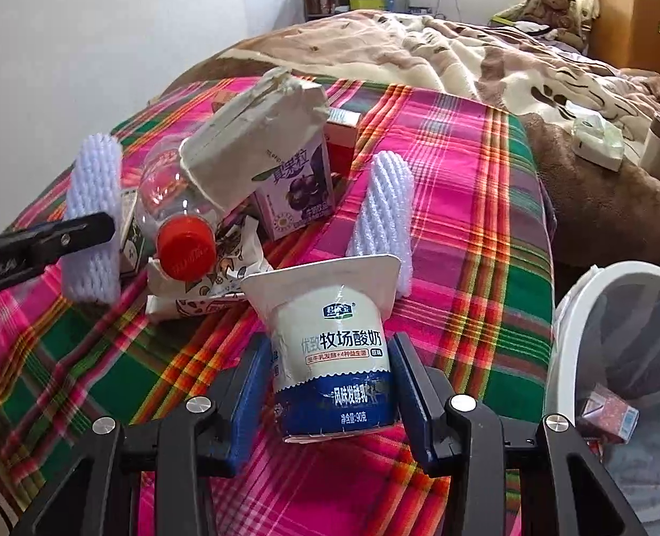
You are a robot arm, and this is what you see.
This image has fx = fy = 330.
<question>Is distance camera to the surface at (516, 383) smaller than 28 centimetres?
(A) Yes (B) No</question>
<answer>A</answer>
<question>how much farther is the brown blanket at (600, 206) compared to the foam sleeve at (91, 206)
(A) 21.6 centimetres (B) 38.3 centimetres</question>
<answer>A</answer>
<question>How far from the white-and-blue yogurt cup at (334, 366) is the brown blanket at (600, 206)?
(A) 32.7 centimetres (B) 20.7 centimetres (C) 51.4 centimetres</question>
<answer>C</answer>
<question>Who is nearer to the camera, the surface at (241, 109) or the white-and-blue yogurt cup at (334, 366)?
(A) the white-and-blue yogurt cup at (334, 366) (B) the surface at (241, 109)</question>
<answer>A</answer>
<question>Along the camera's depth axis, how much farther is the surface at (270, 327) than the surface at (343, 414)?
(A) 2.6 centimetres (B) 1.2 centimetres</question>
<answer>A</answer>
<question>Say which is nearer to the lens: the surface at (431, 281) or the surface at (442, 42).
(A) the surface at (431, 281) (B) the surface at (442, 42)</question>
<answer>A</answer>
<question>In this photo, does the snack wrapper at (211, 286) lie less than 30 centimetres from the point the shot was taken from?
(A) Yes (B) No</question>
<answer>A</answer>
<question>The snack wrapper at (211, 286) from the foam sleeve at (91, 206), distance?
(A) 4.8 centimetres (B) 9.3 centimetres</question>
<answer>B</answer>
